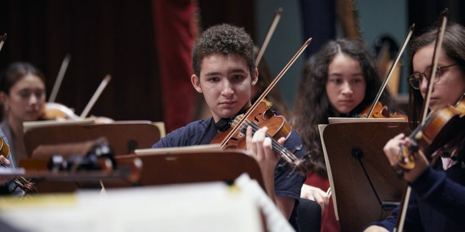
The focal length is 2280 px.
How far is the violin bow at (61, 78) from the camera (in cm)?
843.9
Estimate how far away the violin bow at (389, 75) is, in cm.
581.4
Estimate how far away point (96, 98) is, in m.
6.735
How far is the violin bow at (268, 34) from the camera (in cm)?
625.5
